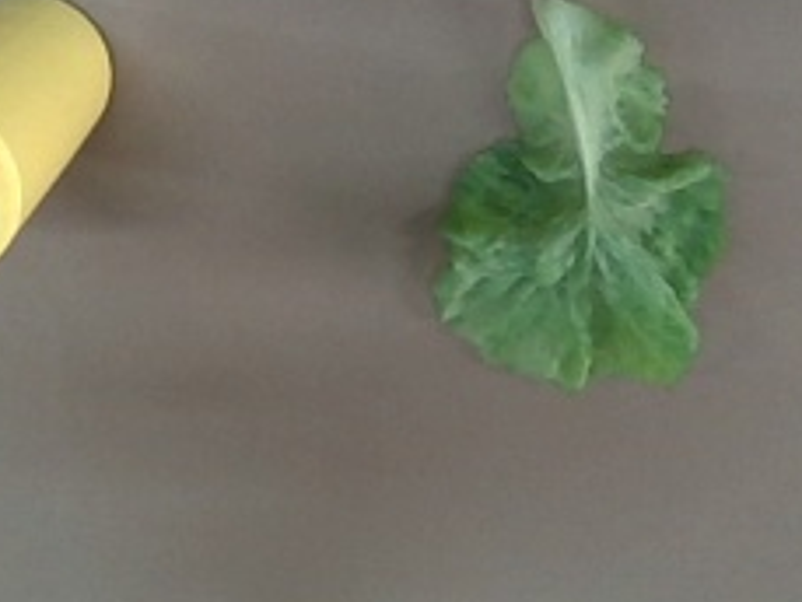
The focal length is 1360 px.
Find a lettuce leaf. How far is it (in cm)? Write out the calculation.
Location: (583, 215)
Edge pixels: (537, 380), (645, 55)
Size in the image = √((645 - 537)² + (380 - 55)²) = 342 px
Actual size ≈ 14.7 cm
Distance from the camera = focal length · actual size / size in the image = 1360 · 14.7 / 342 = 58.5 cm
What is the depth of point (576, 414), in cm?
59.3
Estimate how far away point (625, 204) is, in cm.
53.7
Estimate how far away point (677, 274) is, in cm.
55.7
